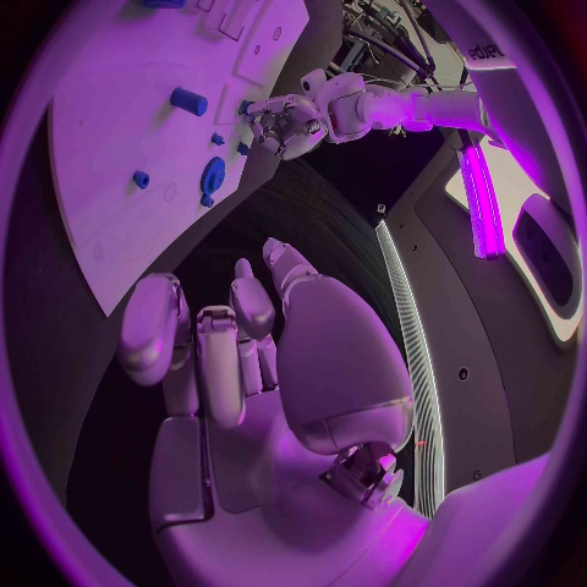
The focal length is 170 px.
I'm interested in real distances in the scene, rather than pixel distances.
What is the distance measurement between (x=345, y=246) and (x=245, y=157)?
1372mm

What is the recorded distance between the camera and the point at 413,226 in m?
1.812

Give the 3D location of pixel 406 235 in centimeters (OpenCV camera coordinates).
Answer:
(162.6, -64.0, 189.2)

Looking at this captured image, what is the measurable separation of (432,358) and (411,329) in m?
0.340

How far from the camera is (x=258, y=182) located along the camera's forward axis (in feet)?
1.918

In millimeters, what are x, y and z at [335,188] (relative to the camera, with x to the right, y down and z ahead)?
(778, -1389, 2481)

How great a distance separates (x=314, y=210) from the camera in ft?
5.156

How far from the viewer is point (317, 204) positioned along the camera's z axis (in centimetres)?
170.5

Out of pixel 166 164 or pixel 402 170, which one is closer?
pixel 166 164

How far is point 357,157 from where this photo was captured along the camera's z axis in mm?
2181

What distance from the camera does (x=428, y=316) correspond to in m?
1.227

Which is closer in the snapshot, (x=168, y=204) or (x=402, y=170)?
(x=168, y=204)

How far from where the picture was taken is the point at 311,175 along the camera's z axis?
2.200m

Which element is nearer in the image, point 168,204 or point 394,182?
point 168,204

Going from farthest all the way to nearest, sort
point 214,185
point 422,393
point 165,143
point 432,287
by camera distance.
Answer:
point 432,287 → point 422,393 → point 214,185 → point 165,143

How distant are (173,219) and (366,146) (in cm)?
292.5

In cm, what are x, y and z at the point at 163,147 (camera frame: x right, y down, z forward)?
(-14.0, -13.1, 12.5)

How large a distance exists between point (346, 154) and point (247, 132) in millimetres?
2635

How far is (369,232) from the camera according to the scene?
2.360 m

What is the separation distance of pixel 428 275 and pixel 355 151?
1.881 m

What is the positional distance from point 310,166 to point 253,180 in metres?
2.329

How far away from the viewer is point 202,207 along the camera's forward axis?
0.290 metres

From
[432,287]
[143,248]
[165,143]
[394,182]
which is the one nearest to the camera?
[165,143]
